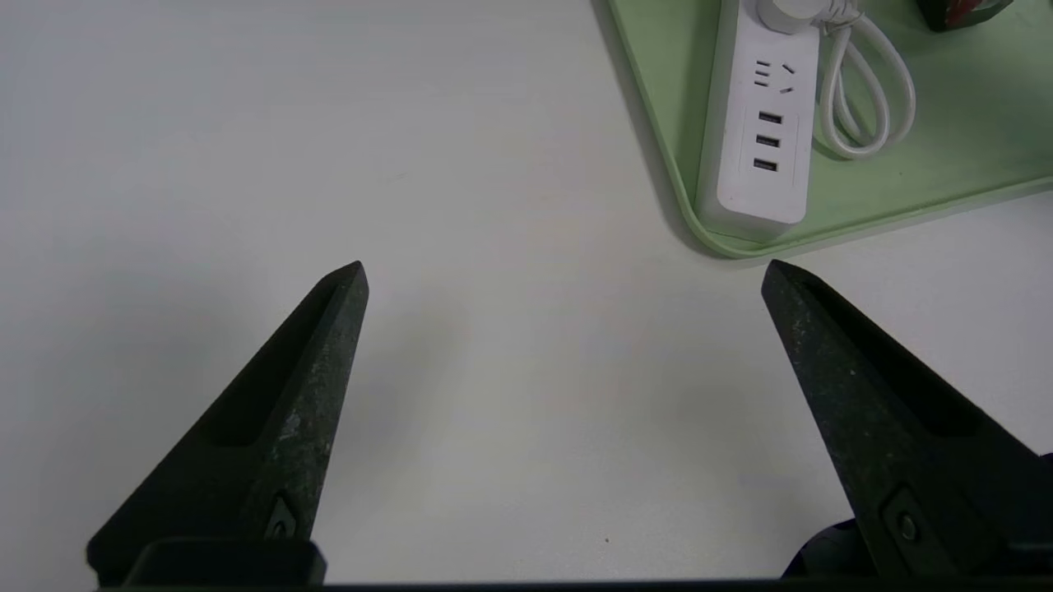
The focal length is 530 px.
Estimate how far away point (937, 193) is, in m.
0.31
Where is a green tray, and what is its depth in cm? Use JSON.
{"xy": [971, 159], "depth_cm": 31.9}
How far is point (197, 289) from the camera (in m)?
0.28
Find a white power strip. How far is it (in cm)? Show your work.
Location: (751, 200)
Edges: (707, 114), (812, 127)
Apparent size = sqrt((812 - 707)^2 + (127 - 114)^2) = 106 px
Actual size: about 5.5 cm
Distance from the camera = focal length * actual size / apparent size = 530 * 5.5 / 106 = 27.5 cm
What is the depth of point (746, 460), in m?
0.28
